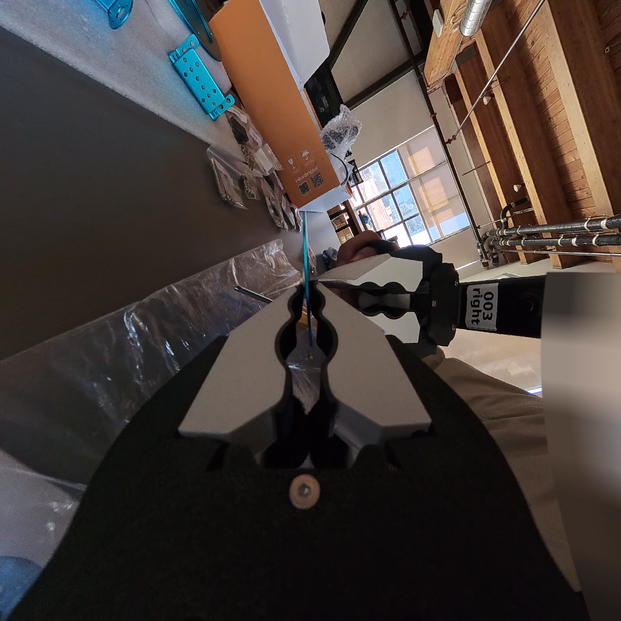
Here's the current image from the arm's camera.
Point (217, 293) sits 17.9 cm from the camera.
In camera coordinates, point (47, 270) has a depth of 9.5 cm.
Straight-line distance, point (303, 349) to point (187, 472): 21.5 cm.
Point (51, 454) appears at a camera distance of 7.9 cm.
Looking through the camera, point (190, 85) is about 24.2 cm away.
The z-distance from the camera to point (614, 33) is 241.8 cm.
